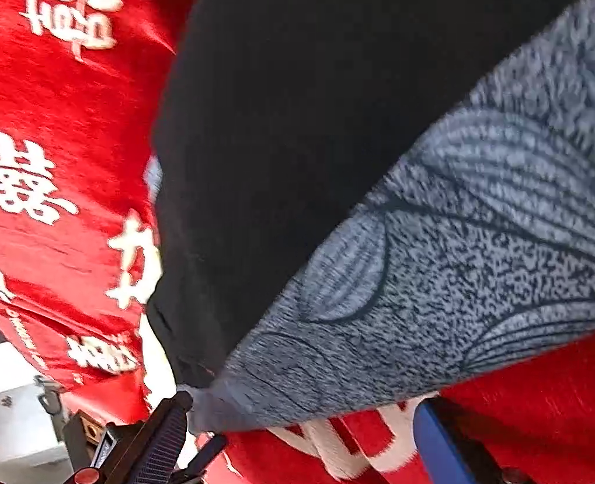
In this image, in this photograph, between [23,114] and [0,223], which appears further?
[0,223]

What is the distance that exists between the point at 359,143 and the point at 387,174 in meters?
0.012

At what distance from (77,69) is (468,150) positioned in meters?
0.488

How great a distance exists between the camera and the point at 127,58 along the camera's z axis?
0.372 metres

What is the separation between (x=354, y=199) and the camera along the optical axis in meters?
0.093

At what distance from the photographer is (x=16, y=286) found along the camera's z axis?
683 mm

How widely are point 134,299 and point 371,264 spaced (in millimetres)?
824

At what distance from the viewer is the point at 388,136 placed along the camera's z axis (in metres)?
0.081

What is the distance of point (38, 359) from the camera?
3.344 ft

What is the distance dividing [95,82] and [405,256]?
477mm

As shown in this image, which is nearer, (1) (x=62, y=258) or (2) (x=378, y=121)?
(2) (x=378, y=121)

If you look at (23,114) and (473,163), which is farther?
(23,114)

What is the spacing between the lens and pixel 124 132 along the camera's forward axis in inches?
18.06

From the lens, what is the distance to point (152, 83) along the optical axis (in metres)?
0.413

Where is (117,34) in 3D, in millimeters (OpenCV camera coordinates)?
(-205, -256, 332)

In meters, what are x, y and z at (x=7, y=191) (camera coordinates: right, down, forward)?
(-0.505, -0.119, 0.478)

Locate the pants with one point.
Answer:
(202, 408)

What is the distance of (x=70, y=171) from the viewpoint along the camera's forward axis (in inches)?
19.02
